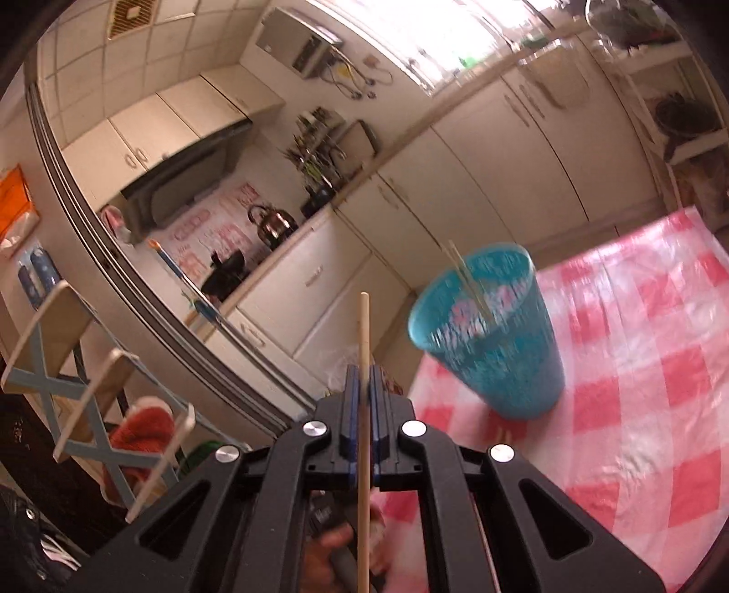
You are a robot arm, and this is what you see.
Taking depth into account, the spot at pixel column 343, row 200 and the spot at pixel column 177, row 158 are 970 mm apart.
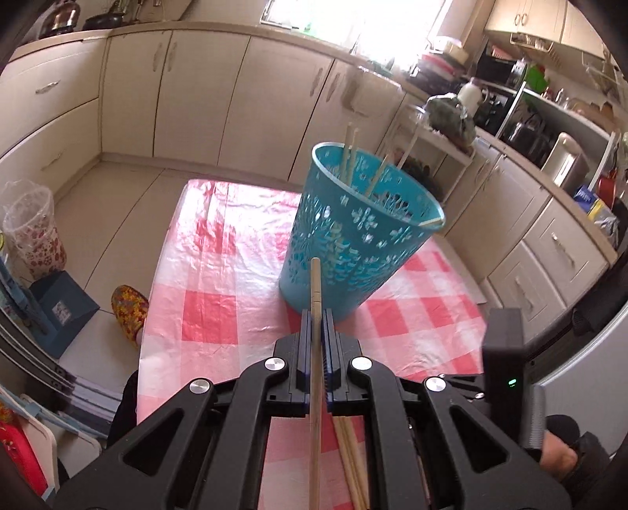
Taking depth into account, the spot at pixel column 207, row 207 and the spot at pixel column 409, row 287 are 334 mm apart.
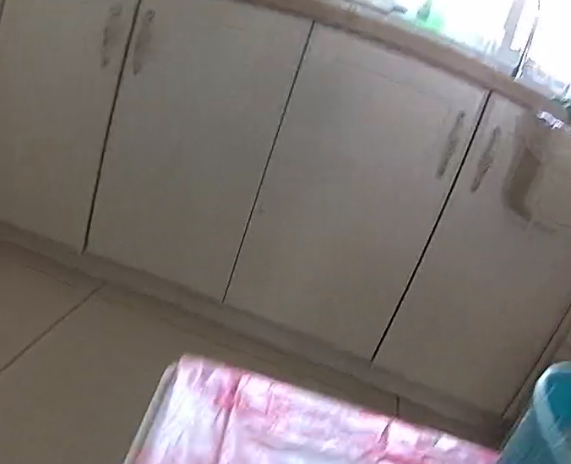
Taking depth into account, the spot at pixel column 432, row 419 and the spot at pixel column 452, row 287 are 328 mm apart.
